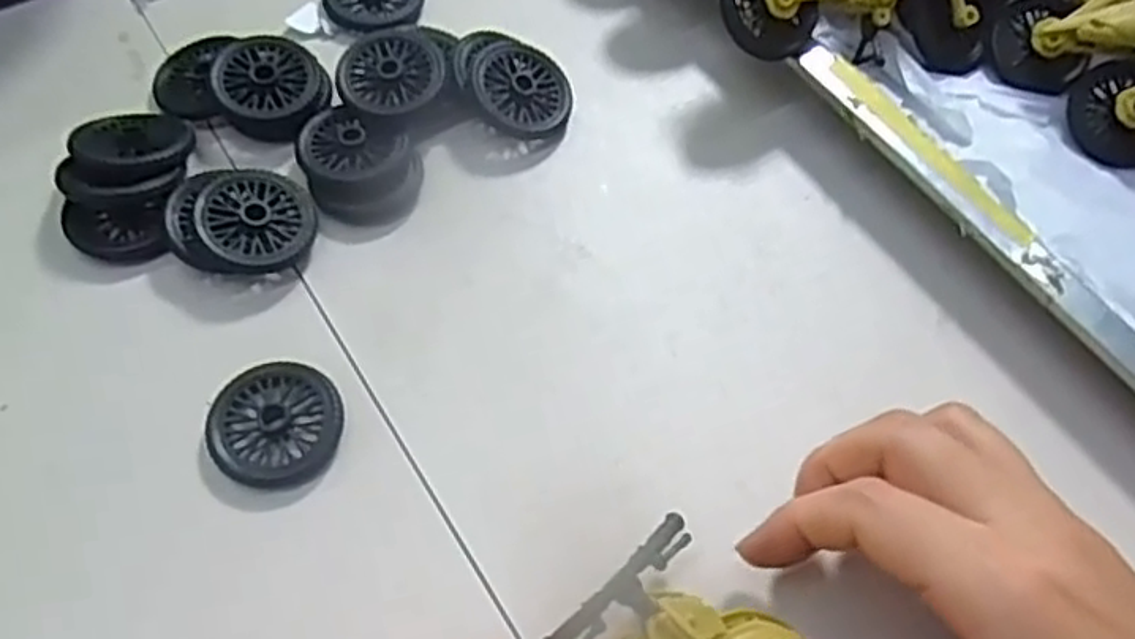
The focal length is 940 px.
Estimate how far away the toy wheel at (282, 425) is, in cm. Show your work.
Edge pixels: (205, 424), (344, 424)
Real size ~ 4.0 cm
Size in the image = 344 - 205 = 139 px
Distance = focal length * real size / size in the image = 940 * 4.0 / 139 = 27.1 cm
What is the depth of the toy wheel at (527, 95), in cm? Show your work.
Edge pixels: (472, 90), (572, 90)
Real size ~ 3.6 cm
Size in the image = 572 - 472 = 100 px
Distance = focal length * real size / size in the image = 940 * 3.6 / 100 = 33.8 cm
